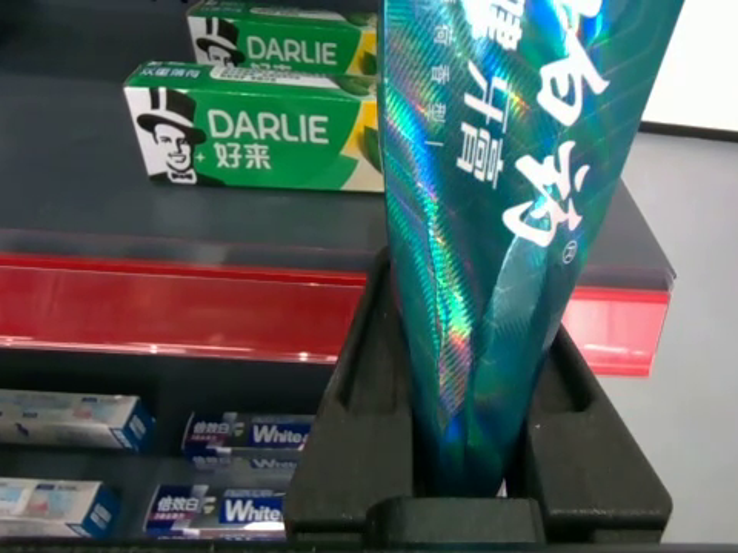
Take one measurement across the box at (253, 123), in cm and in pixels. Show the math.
Actual span ≈ 5.5 cm
Opposite edges: (251, 187), (256, 69)
Span in pixels = √((256 − 251)² + (187 − 69)²) = 118 px
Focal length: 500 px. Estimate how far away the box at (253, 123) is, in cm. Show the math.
Depth = focal length × actual span / span in pixels = 500 × 5.5 / 118 = 23.3 cm
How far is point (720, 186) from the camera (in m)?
1.957
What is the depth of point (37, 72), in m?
0.331
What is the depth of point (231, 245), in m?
0.220
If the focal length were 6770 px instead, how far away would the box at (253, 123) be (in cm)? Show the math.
Depth = focal length × actual span / span in pixels = 6770 × 5.5 / 118 = 315.6 cm
